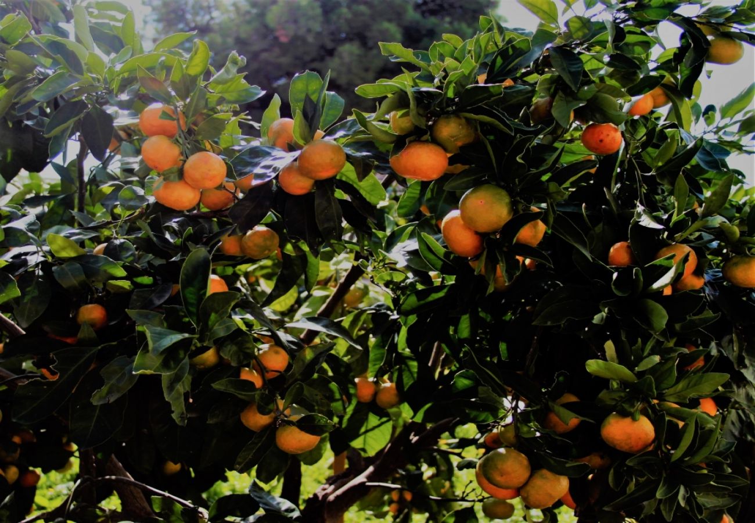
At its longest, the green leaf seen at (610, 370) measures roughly 0.07 metres.
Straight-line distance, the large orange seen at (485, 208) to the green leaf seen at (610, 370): 0.26 metres.
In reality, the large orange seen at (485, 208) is 0.07 metres wide.
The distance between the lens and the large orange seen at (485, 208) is 1.37 metres.
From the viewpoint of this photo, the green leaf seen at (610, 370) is 1.35 metres away.
